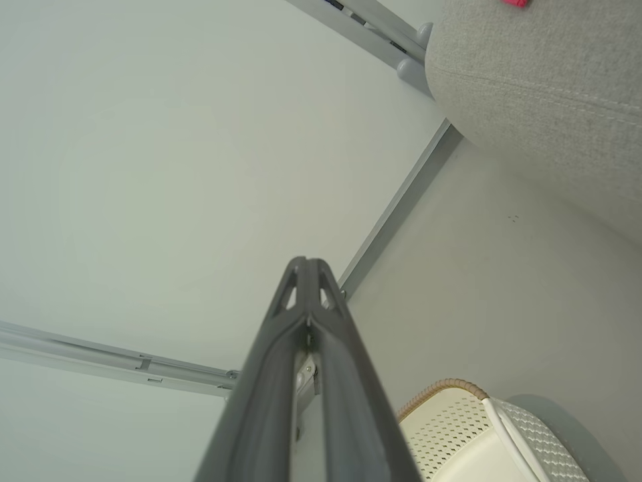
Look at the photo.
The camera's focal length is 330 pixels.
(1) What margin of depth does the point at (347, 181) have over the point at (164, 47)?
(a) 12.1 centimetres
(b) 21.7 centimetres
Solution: b
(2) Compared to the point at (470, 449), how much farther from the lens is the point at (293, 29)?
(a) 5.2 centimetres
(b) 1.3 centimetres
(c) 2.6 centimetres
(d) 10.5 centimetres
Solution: d
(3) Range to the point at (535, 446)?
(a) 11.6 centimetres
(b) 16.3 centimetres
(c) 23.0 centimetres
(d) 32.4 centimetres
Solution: d
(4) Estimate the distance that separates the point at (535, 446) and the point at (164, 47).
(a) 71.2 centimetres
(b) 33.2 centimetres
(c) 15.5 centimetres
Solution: a
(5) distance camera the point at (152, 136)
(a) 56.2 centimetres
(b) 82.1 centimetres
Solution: a
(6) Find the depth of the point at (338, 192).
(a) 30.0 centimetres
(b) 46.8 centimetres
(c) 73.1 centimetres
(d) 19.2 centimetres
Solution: c
